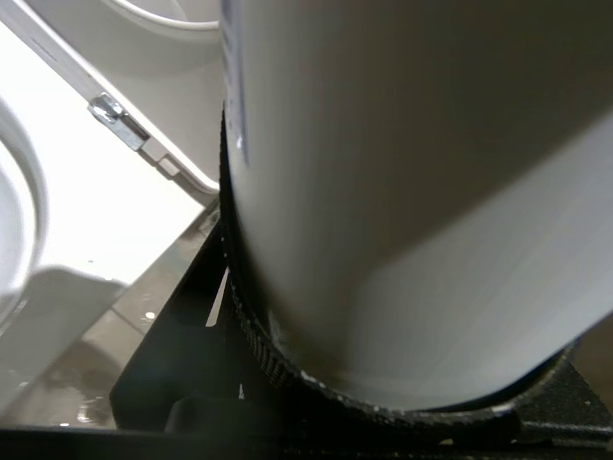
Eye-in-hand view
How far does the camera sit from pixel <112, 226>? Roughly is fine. The depth is 37 cm.
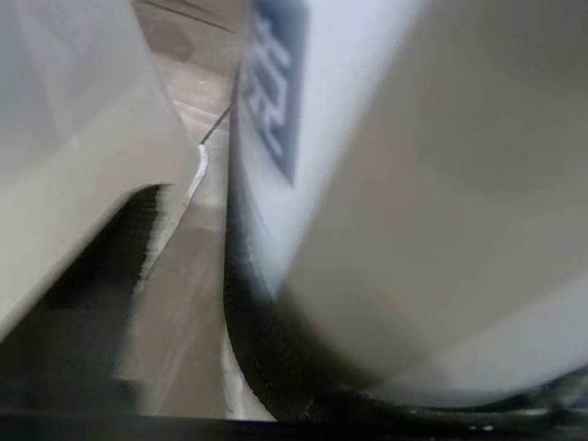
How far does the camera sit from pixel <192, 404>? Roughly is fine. The depth is 21 cm.
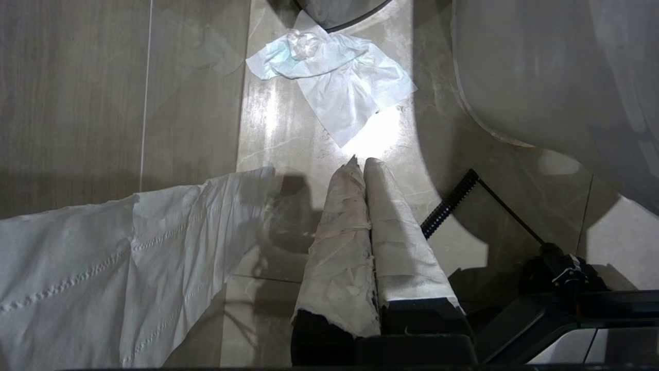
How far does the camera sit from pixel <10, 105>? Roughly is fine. The depth is 20 cm.
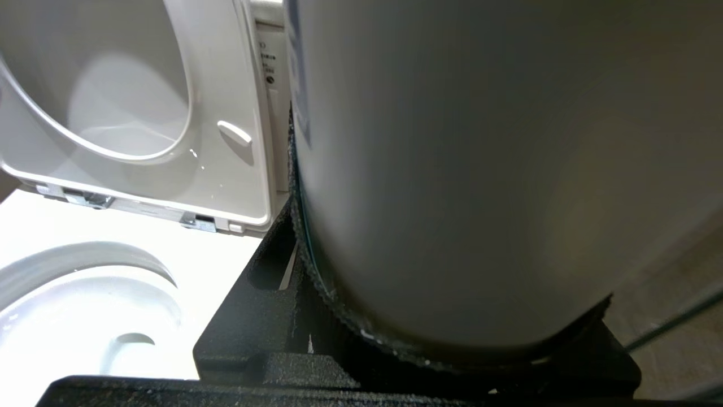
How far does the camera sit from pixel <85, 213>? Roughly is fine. The depth is 55 cm.
